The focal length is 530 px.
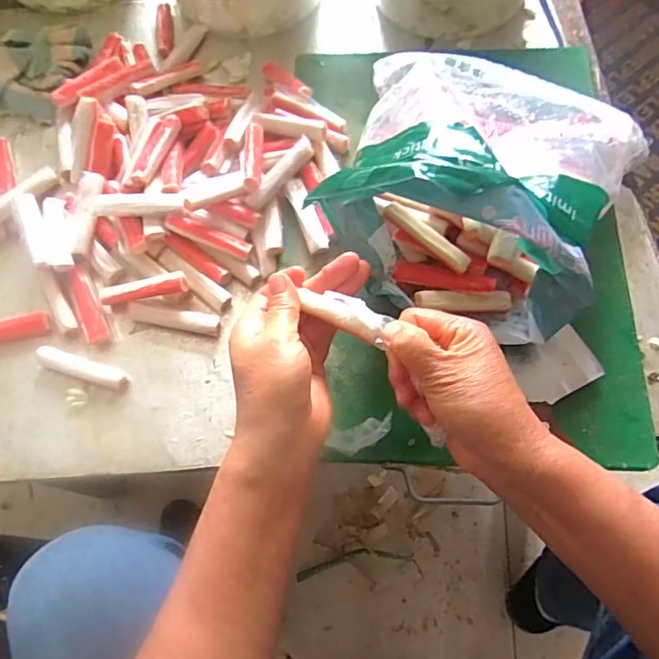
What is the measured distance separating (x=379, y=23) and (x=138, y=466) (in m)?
0.578

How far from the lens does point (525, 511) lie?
333 millimetres

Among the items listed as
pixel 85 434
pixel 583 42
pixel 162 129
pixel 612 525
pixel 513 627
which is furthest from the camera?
pixel 513 627

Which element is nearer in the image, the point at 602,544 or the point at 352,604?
the point at 602,544

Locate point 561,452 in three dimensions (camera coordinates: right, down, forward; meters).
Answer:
(0.142, 0.075, 0.322)

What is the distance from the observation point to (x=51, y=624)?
1.099 feet

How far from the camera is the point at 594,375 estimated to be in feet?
1.473

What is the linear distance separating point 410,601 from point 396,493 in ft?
0.511

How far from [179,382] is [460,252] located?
0.904 feet

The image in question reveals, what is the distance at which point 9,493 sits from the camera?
33.84 inches

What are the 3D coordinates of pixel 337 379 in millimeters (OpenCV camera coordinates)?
(7, 44, 468)

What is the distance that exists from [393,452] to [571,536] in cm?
15.4

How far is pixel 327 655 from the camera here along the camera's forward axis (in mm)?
736

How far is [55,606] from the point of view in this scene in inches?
13.34

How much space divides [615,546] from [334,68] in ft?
1.786

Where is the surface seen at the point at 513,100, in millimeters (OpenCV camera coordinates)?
(170, -212, 505)

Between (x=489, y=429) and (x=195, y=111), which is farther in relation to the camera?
(x=195, y=111)

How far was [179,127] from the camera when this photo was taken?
0.565m

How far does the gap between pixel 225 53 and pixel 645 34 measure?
1.013 m

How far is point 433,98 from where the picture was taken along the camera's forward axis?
465 millimetres

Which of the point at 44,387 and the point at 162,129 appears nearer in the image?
the point at 44,387

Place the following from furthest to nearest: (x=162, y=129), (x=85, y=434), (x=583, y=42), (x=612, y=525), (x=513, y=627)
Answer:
(x=513, y=627), (x=583, y=42), (x=162, y=129), (x=85, y=434), (x=612, y=525)

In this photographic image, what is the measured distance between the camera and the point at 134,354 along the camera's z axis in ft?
1.654
